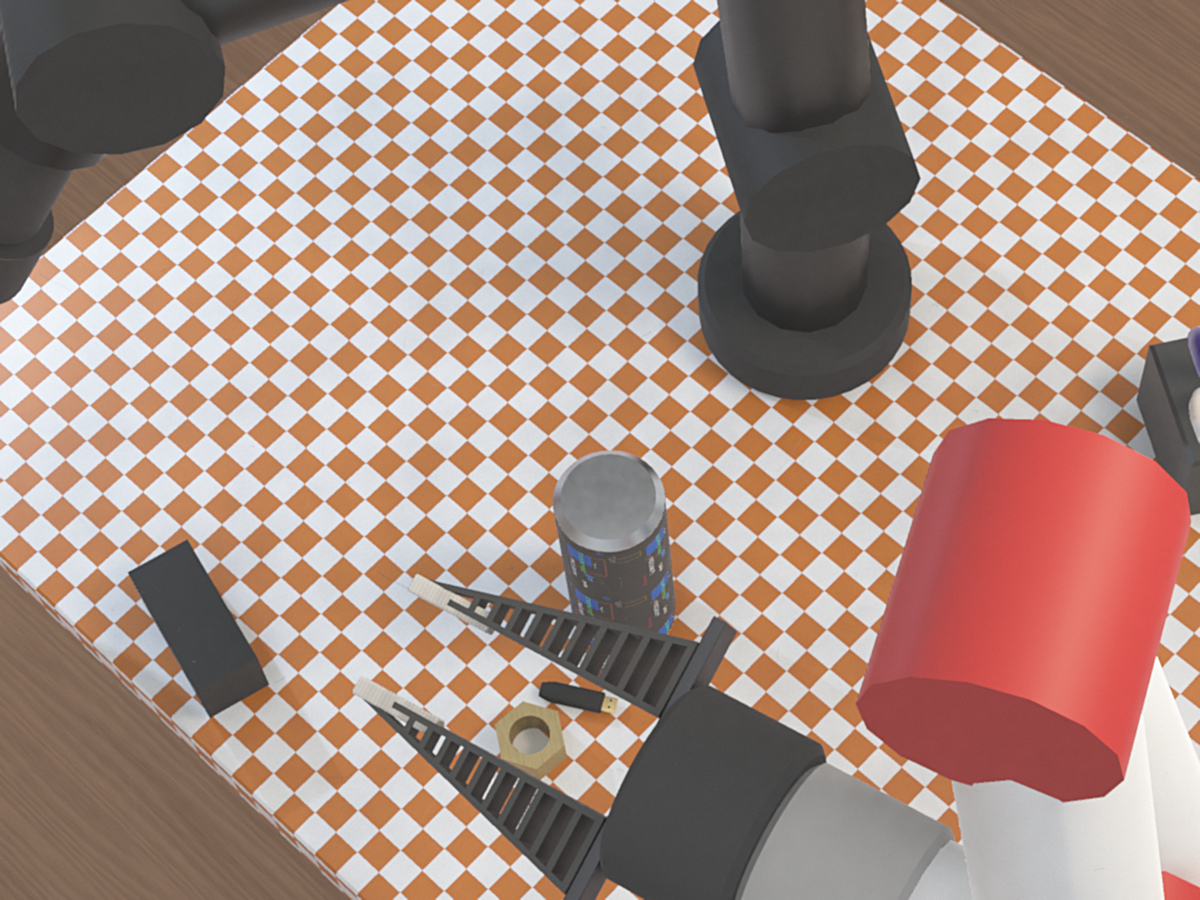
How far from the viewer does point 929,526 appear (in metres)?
0.849

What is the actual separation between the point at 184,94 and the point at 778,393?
1.398ft

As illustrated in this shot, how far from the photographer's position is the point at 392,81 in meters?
1.546

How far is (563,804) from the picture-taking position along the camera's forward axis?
3.366ft

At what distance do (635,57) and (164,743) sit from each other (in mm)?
1017

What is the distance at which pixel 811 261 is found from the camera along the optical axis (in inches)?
53.10

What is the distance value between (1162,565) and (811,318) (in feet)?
1.875

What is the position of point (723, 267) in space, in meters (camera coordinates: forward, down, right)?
(1.433, -0.097, 0.066)

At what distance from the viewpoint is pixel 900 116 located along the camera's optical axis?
59.54 inches

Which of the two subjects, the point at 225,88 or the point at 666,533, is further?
the point at 225,88

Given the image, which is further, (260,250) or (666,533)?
(260,250)

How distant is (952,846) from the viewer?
986 mm

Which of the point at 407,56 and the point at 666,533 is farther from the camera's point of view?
the point at 407,56

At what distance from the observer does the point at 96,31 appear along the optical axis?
1.066m

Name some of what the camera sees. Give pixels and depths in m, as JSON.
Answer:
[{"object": "can", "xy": [616, 541], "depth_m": 1.254}, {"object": "block", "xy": [199, 628], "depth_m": 1.354}]

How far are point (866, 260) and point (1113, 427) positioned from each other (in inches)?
6.25

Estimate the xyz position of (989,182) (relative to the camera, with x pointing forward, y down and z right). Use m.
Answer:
(1.488, -0.148, 0.215)

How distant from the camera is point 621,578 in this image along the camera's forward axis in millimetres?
1283
